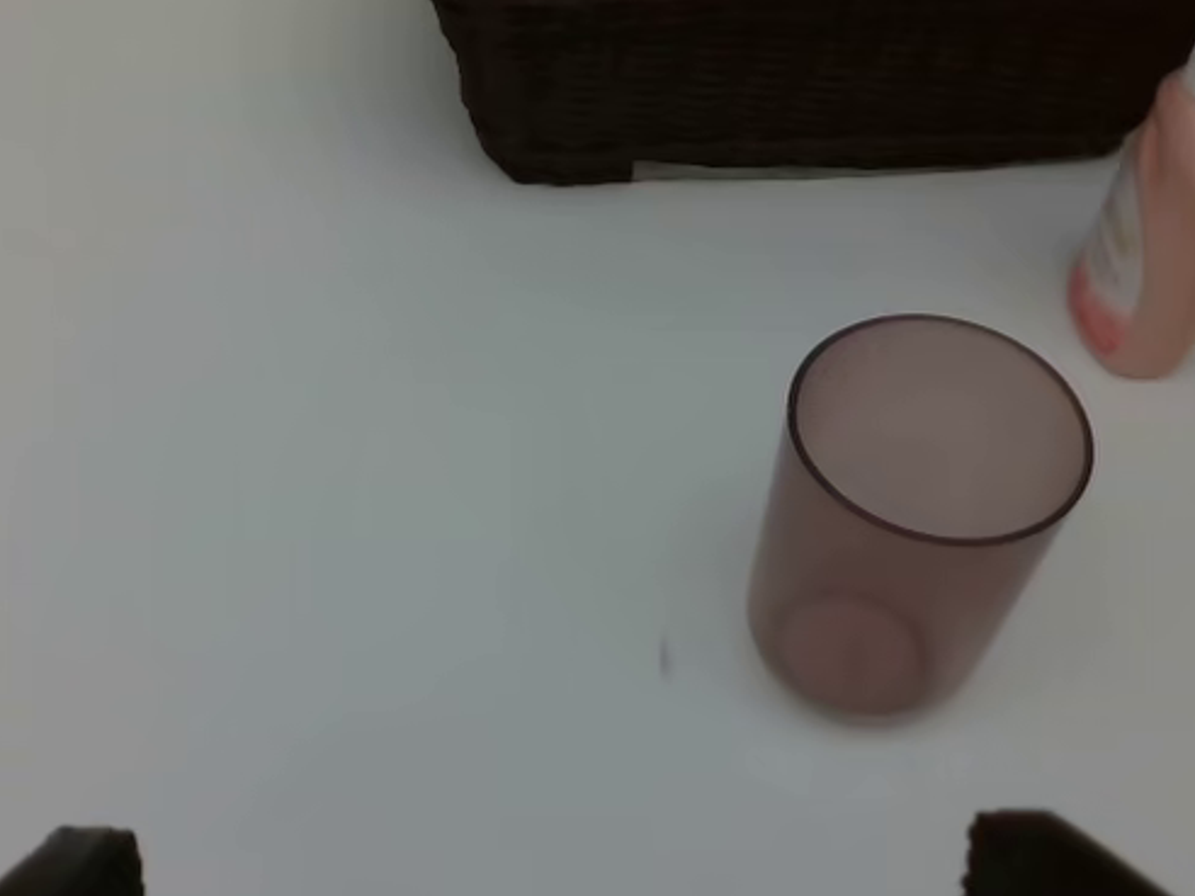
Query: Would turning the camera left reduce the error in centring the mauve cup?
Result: No
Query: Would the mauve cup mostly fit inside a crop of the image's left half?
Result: No
